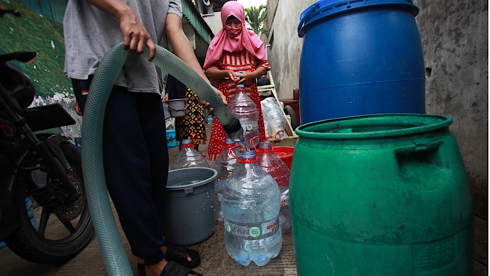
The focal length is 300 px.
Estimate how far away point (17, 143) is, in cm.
120.8
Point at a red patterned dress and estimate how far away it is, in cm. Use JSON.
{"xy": [229, 92], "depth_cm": 188.8}
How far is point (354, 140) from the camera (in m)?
0.71
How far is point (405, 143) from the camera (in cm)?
69.7
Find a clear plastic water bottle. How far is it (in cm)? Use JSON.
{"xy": [251, 214], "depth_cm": 132.6}
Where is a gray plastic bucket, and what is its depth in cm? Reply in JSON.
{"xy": [190, 205], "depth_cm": 132.8}
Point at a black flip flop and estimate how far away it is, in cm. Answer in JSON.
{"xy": [182, 256], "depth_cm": 121.7}
